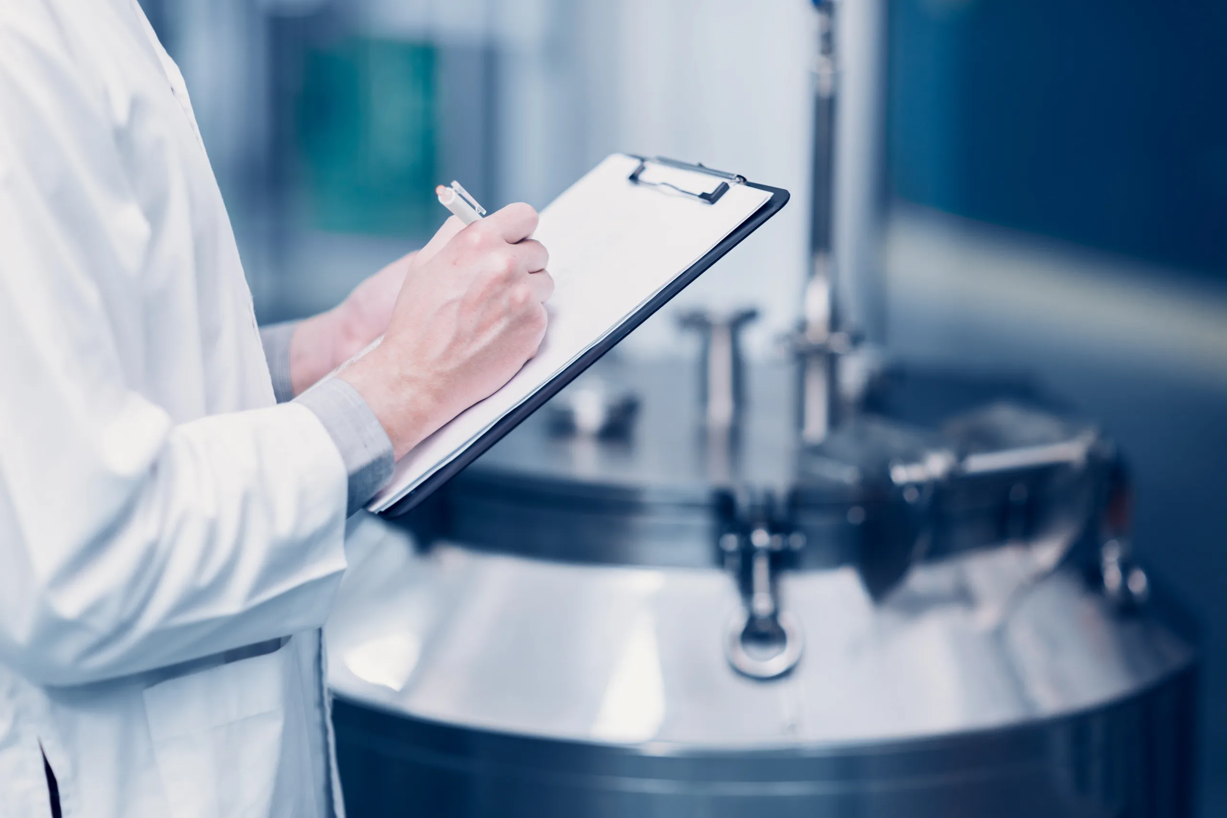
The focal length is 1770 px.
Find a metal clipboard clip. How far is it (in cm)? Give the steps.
Pixel: (691, 168)
Endpoints: (634, 169), (744, 183)
Size in pixels = √((744 − 634)² + (183 − 169)²) = 111 px
Actual size ≈ 7.1 cm
Distance from the camera = focal length × actual size ÷ size in pixels = 1770 × 7.1 ÷ 111 = 113.2 cm
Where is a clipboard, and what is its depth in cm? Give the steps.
Pixel: (615, 331)
Endpoints: (398, 515), (744, 177)
Size in pixels = √((744 − 398)² + (515 − 177)²) = 484 px
Actual size ≈ 29.6 cm
Distance from the camera = focal length × actual size ÷ size in pixels = 1770 × 29.6 ÷ 484 = 108.2 cm
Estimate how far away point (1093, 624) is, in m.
1.422
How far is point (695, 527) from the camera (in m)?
1.365
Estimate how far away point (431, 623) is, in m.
1.395
